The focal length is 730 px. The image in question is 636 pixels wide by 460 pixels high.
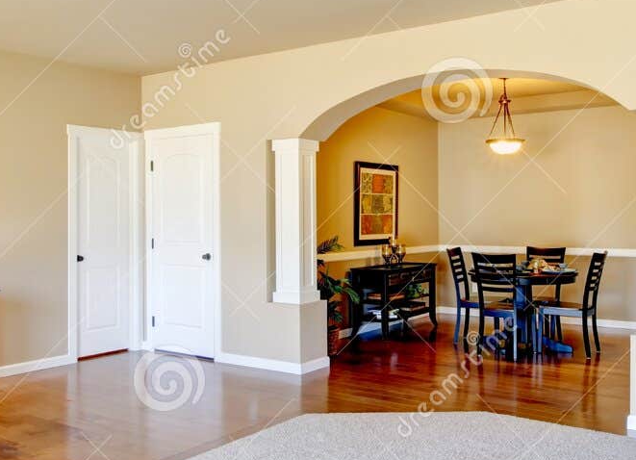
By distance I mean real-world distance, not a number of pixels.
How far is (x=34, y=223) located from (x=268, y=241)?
199 cm

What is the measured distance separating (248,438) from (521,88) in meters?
5.52

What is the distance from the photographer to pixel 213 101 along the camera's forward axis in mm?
6571

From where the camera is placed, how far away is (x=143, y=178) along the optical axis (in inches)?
278

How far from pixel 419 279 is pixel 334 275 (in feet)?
3.50

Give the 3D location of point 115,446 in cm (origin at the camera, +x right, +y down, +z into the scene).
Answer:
(-115, 123, 409)

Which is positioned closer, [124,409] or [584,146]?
[124,409]

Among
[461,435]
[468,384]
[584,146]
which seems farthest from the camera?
[584,146]

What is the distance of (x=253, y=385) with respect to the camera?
5622 millimetres

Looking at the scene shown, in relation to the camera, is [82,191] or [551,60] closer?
[551,60]

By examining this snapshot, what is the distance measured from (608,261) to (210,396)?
5.58 m

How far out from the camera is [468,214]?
9996 mm

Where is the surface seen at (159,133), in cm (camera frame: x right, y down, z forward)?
(-150, -90, 693)

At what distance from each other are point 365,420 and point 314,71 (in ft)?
9.30

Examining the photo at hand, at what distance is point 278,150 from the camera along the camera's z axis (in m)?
6.18

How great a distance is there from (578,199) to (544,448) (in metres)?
5.60

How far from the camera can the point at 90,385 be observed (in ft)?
18.3

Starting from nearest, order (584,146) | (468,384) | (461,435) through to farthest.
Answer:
1. (461,435)
2. (468,384)
3. (584,146)

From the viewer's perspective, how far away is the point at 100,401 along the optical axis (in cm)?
508

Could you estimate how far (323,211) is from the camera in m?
8.24

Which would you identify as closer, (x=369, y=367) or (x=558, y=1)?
(x=558, y=1)

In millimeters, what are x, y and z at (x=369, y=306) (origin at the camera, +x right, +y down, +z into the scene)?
(568, 845, 7945)

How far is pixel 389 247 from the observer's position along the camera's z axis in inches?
350
